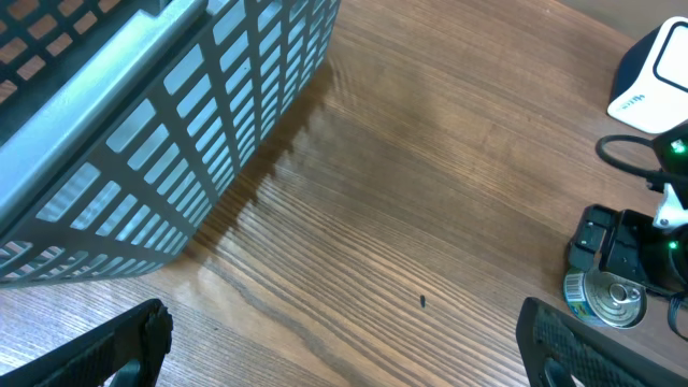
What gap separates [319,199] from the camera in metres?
0.400

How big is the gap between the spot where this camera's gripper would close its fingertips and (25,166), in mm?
104

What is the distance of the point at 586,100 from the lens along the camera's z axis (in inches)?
19.80

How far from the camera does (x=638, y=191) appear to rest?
0.463 meters

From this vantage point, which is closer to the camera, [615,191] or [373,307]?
[373,307]

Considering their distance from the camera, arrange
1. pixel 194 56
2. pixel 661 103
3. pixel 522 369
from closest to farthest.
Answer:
pixel 194 56 < pixel 522 369 < pixel 661 103

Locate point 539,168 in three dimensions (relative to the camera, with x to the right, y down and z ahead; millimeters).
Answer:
(255, -35, 454)

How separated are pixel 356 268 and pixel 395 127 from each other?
185 mm

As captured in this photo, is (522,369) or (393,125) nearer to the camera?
(522,369)

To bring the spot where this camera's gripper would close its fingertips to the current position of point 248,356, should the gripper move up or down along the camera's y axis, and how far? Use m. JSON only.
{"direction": "down", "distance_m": 0.125}

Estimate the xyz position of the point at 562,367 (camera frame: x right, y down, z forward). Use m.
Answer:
(0.049, 0.039, 0.078)

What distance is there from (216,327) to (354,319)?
0.454 feet

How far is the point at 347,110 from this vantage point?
44.3cm

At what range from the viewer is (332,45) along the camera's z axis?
47.4cm

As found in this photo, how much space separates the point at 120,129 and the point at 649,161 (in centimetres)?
62.1

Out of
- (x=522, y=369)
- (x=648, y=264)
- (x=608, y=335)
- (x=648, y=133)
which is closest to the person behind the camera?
(x=648, y=264)

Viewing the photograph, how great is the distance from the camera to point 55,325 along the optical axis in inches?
12.85

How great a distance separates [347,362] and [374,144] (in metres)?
0.248

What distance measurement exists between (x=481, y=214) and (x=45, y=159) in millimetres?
409

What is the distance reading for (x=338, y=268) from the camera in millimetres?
378

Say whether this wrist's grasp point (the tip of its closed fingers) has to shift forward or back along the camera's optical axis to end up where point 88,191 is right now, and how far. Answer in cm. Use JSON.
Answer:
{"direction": "forward", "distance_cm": 5.5}

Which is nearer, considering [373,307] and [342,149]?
[373,307]

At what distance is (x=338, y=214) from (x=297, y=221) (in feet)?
0.153

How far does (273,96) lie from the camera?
0.310 metres

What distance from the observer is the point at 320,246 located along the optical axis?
38.3cm

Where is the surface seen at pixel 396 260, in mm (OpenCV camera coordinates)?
(58, 74, 389)

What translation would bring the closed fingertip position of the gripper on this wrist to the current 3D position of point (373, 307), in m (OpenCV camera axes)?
(0.032, 0.087, 0.275)
